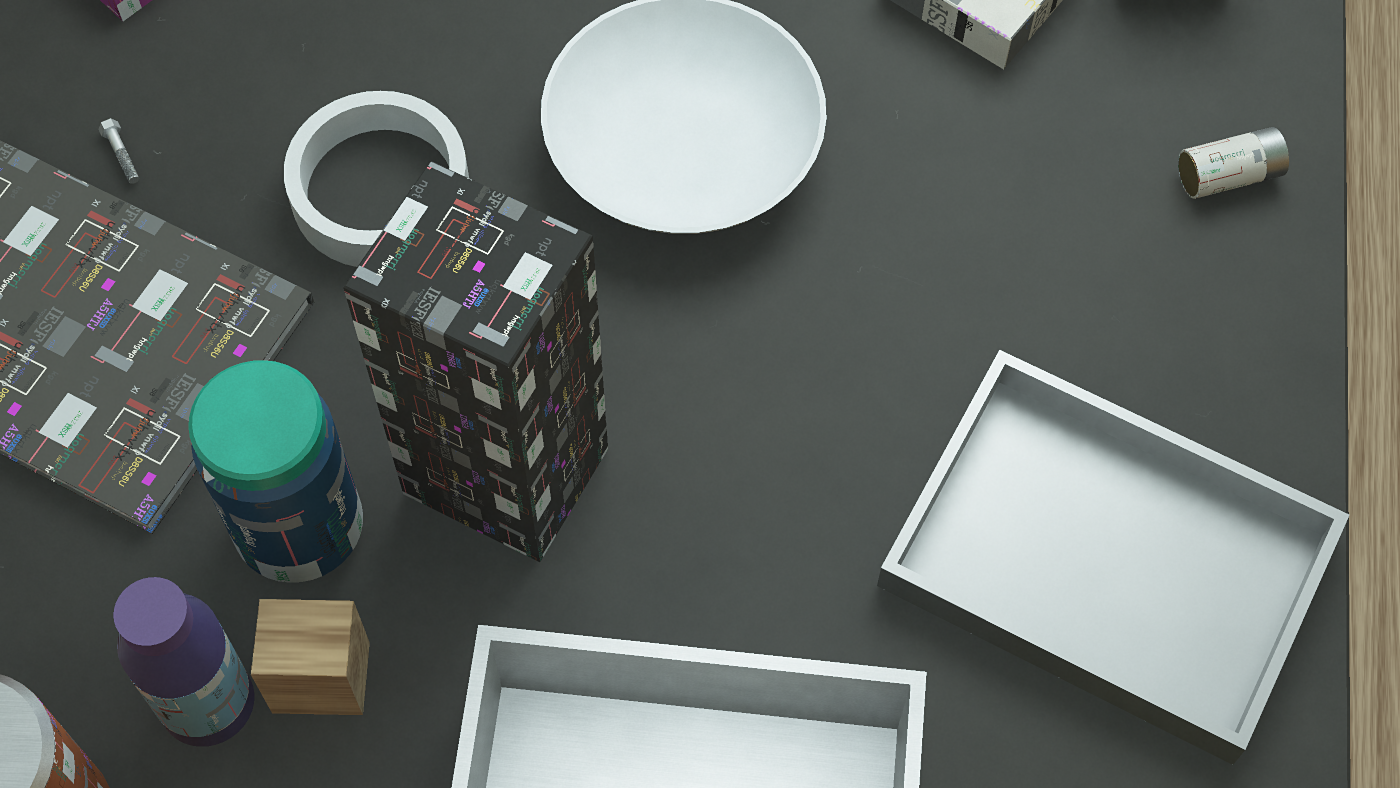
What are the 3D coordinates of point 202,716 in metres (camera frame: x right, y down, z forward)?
(-0.219, 0.142, 0.938)

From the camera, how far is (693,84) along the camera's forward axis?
3.714ft

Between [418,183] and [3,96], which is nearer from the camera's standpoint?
[418,183]

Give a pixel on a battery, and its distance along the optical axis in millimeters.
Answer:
(1233, 162), 1089 millimeters

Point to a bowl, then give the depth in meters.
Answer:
(683,114), 1.124 meters

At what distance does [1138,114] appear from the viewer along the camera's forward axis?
1.131 meters

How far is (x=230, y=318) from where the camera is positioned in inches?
41.68

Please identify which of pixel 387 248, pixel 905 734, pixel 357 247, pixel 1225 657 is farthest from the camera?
pixel 357 247

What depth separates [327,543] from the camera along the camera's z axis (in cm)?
98.0

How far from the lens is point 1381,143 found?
7.374ft

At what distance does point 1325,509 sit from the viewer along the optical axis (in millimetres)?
1005

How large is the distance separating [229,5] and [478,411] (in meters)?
0.384

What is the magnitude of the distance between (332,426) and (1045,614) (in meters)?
0.342

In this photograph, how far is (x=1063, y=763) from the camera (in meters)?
0.973

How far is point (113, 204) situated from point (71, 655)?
23.8 centimetres

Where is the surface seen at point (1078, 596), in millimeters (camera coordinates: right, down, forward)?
(179, 96, 1006)

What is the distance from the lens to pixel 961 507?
1.026m

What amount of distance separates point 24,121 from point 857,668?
21.16 inches
